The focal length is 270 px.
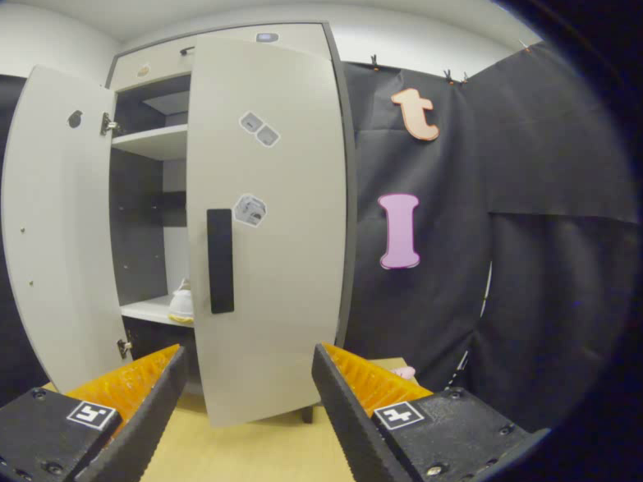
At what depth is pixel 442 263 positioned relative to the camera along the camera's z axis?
39.82 inches

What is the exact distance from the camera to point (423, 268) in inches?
40.00

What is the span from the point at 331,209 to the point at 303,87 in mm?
248

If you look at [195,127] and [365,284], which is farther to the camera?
[365,284]

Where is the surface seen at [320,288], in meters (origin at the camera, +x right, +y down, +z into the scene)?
(0.001, 0.090, 0.436)

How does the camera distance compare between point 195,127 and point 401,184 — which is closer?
point 195,127

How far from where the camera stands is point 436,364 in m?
1.069

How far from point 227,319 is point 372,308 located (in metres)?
0.779

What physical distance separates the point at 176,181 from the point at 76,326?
0.522m

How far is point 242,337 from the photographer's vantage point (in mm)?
374

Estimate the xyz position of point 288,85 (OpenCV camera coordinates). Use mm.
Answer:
(-34, -298, 372)

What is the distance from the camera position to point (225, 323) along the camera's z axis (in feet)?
1.166

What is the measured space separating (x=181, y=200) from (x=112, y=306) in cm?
39.0

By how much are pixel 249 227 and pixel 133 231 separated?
1.244 ft

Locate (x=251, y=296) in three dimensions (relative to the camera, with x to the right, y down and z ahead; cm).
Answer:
(-10.2, 9.4, 37.5)

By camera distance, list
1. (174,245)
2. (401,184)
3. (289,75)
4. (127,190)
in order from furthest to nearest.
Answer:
(401,184), (174,245), (127,190), (289,75)

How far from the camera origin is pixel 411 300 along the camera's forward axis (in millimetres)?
1029

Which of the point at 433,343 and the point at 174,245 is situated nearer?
the point at 174,245

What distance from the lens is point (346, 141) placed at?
1.379 ft

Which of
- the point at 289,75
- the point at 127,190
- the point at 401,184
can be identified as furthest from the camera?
the point at 401,184

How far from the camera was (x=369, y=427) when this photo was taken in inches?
2.75

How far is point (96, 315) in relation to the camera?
0.363m

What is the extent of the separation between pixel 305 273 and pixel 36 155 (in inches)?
20.21
